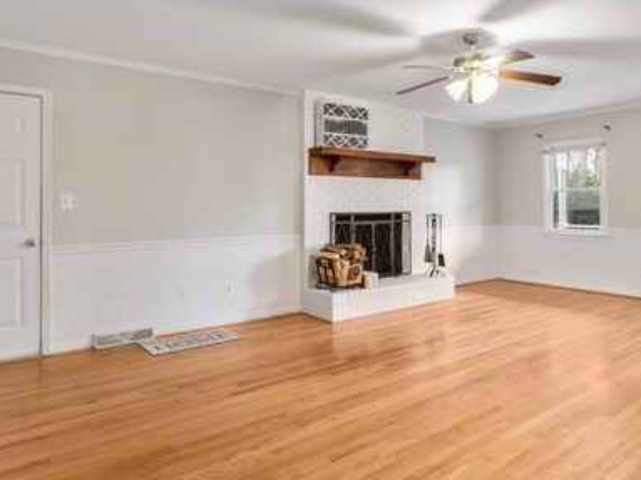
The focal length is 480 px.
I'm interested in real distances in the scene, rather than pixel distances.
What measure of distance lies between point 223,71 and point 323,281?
237 centimetres

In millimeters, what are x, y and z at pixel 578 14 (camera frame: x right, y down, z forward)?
(1705, -1495, 2937)

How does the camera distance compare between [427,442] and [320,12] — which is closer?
[427,442]

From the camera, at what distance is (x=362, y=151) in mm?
5430

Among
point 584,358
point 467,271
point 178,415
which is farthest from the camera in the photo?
point 467,271

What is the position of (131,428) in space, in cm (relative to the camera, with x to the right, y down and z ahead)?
(-100, 101, 275)

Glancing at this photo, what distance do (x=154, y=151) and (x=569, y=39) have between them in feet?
11.9

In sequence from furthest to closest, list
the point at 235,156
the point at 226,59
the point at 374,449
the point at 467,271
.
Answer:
1. the point at 467,271
2. the point at 235,156
3. the point at 226,59
4. the point at 374,449

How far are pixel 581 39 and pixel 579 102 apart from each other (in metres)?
2.52

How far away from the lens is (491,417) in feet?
8.68

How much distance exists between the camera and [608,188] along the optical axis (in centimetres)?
596

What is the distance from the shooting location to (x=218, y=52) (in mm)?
4012

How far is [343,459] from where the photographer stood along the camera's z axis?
7.56 feet

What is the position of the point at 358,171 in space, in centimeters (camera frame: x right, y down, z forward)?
(48, -83, 568)

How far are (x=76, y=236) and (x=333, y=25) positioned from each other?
8.94 feet

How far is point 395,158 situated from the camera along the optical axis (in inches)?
226

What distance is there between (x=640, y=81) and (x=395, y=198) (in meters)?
2.96

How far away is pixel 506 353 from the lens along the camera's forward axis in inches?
147

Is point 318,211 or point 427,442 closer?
point 427,442

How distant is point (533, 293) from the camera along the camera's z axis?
6219 mm

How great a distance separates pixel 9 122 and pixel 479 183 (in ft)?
19.2

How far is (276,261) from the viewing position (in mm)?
5254

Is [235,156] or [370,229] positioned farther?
[370,229]
